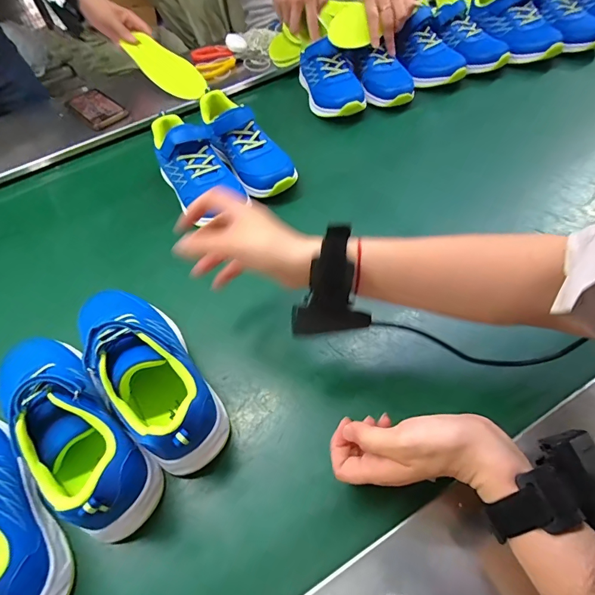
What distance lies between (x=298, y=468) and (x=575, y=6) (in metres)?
0.947

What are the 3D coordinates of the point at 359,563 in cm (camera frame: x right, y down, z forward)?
(4.7, 20.3, 28.9)

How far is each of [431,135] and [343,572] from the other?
63.8cm

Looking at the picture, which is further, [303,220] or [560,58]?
[560,58]

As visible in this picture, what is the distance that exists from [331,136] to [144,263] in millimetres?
385

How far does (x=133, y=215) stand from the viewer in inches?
23.98

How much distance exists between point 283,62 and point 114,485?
2.662 ft

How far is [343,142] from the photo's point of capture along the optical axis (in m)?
0.651

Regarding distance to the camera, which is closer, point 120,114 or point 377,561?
point 377,561

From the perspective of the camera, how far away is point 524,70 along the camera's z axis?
70.7 centimetres

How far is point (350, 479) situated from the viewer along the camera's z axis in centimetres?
30.2

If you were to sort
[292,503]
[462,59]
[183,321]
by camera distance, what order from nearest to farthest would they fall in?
[292,503] → [183,321] → [462,59]

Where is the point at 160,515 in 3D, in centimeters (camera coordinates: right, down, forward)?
(-12.9, 20.5, 35.7)

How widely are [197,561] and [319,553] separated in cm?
12.1

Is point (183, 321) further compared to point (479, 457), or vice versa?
point (183, 321)

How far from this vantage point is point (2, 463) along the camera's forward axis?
353 mm

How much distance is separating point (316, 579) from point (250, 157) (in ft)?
1.687

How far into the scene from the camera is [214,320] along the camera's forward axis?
1.528 ft

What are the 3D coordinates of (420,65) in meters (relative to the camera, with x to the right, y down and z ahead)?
(0.225, -0.426, 0.696)

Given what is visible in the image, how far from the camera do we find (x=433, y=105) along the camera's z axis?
0.687 meters

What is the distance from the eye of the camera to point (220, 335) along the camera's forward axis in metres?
0.457

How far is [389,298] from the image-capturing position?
1.119 feet

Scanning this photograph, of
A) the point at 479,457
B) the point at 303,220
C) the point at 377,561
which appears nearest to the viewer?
the point at 479,457
